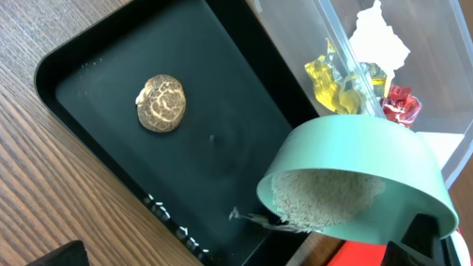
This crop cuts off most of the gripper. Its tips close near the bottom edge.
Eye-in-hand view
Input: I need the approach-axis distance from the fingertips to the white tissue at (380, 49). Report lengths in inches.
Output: 12.1in
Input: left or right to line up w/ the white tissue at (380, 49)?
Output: right
